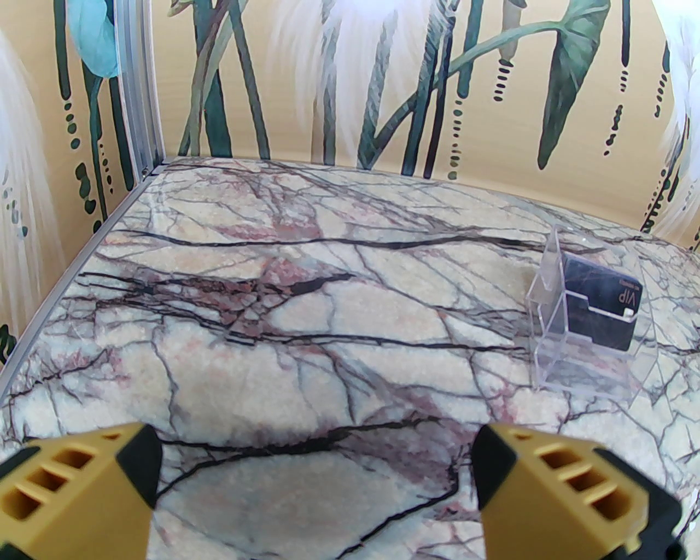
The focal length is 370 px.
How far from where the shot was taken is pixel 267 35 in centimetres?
34.3

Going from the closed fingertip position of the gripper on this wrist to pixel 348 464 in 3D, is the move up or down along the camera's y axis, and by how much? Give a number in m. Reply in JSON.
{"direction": "down", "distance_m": 0.057}

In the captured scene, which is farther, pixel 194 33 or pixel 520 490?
pixel 194 33

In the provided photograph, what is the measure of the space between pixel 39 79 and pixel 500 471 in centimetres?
41.7

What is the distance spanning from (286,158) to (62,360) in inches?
13.70

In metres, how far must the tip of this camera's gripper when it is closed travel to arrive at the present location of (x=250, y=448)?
0.101

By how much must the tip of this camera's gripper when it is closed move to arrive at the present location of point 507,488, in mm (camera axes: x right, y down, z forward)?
(53, 9, -23)

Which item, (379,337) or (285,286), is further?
(285,286)

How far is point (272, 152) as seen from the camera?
0.442 meters

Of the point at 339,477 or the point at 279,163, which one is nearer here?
the point at 339,477

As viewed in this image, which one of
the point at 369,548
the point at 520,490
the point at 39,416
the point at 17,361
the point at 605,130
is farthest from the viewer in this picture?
the point at 605,130

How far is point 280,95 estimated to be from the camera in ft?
1.287

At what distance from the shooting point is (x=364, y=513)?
0.149 metres

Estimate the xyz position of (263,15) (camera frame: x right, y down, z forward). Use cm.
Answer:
(-6.0, -28.0, 32.6)

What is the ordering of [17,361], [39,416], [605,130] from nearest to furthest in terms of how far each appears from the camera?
[39,416]
[17,361]
[605,130]

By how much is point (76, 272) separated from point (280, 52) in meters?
0.311

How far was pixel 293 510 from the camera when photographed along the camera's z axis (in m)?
0.150

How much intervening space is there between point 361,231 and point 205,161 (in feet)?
0.708

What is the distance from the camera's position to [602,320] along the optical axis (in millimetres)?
196

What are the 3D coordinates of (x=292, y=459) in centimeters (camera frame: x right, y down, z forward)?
(-1.3, 10.0, 17.1)

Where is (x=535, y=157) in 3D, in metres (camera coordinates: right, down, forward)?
(0.278, -0.142, 0.388)

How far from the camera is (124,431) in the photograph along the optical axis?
8.0 centimetres

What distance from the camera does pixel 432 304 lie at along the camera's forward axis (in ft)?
0.843

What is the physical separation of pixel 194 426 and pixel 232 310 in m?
0.088

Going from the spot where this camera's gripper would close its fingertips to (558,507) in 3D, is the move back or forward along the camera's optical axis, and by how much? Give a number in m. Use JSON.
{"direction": "back", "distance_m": 0.045}

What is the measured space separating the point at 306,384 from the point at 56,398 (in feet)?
0.545

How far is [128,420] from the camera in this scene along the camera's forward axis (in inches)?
6.93
